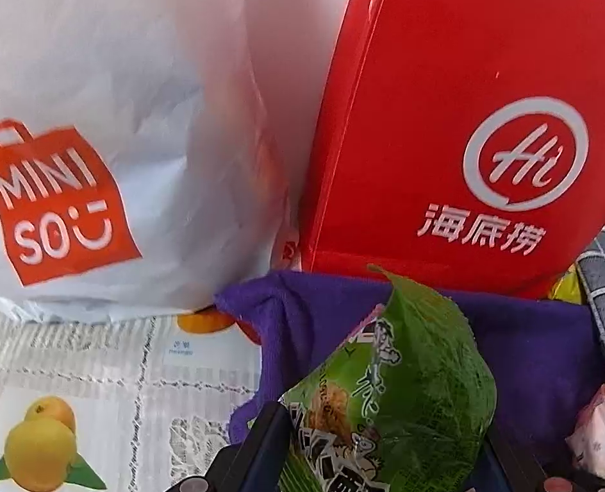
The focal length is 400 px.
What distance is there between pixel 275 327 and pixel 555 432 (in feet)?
0.742

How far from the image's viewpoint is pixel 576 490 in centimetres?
5.5

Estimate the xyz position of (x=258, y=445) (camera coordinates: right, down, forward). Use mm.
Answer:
(-13, 49, 90)

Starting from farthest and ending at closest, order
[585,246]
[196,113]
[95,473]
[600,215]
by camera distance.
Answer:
[585,246] > [600,215] > [95,473] > [196,113]

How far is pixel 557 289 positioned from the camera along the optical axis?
1.022 feet

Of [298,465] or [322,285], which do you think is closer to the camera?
[298,465]

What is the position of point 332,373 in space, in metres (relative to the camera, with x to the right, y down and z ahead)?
(0.008, 0.035, 0.104)

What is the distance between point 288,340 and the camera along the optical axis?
241 millimetres

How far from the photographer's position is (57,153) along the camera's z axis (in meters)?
0.154

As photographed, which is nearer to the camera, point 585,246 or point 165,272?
point 165,272

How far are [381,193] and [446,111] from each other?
0.212 ft

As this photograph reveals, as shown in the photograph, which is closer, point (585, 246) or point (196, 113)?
point (196, 113)

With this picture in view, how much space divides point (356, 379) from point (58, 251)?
0.605 feet

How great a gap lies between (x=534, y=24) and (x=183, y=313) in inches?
11.05

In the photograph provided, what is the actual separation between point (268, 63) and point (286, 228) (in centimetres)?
12.9

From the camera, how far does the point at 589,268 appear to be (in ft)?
0.961

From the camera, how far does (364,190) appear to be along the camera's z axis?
23.1 cm

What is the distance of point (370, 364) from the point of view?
0.308 feet

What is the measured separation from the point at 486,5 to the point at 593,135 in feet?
0.369

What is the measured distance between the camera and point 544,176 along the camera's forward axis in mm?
214

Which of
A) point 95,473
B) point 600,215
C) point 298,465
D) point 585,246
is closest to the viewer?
point 298,465

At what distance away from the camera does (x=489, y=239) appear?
25.6cm

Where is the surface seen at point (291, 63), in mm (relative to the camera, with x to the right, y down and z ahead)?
(-13, -138, 275)
